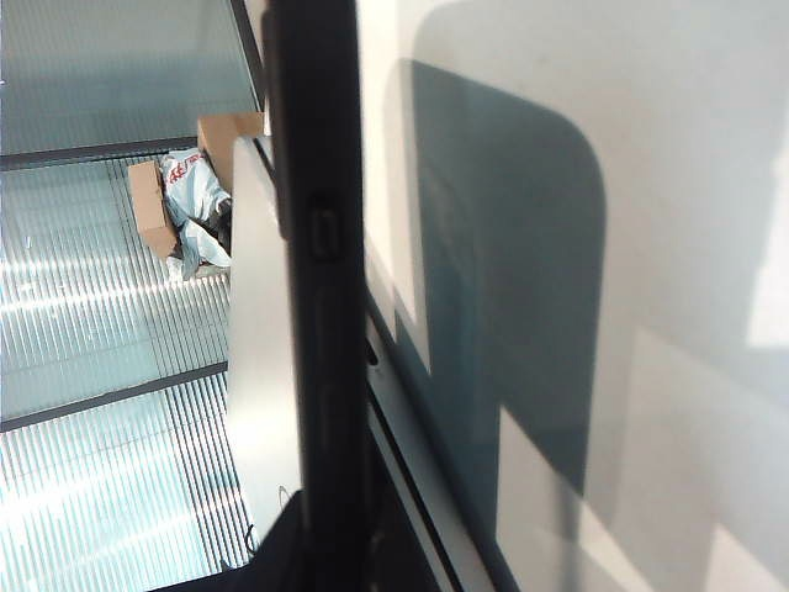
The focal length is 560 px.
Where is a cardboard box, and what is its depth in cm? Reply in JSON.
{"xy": [154, 227], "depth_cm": 189.6}
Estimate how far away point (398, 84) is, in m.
0.138
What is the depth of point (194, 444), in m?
2.207
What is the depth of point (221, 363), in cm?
226.2
